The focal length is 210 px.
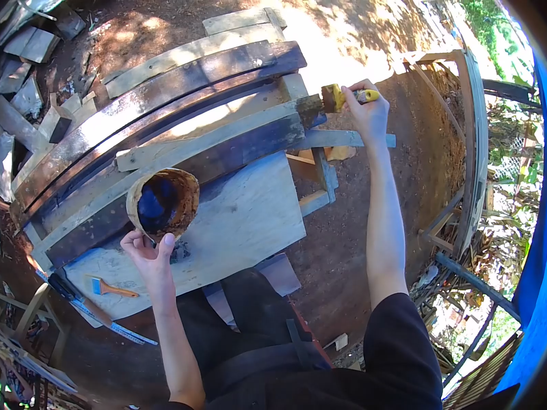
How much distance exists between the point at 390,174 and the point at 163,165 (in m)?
0.465

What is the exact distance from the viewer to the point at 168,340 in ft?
1.000

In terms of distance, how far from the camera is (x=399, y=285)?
31.9 centimetres

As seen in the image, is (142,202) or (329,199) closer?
(142,202)

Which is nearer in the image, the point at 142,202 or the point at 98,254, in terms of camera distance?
the point at 142,202

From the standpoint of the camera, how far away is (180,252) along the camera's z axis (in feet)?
1.419

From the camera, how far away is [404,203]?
2.036 m

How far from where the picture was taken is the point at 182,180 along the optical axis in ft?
1.165

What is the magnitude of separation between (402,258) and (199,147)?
47.8 centimetres

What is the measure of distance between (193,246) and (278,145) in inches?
13.13

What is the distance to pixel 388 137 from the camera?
0.625m

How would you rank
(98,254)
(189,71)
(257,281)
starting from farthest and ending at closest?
1. (257,281)
2. (98,254)
3. (189,71)

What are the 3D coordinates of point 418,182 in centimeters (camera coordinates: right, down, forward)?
(169.2, -26.3, 200.4)

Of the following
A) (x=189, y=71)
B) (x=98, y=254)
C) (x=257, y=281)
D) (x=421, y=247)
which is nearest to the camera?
(x=189, y=71)

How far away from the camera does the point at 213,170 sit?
434mm

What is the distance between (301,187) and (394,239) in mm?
1036

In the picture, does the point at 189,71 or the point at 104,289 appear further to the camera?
the point at 104,289

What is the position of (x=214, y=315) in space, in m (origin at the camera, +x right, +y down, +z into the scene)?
(-0.180, 0.347, 0.572)

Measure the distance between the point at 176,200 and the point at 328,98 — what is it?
1.393ft

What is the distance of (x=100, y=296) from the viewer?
1.458ft

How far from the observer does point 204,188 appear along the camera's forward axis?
1.560 ft

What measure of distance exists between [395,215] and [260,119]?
348 mm

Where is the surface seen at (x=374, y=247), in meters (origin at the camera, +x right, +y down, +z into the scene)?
(0.200, 0.081, 0.372)
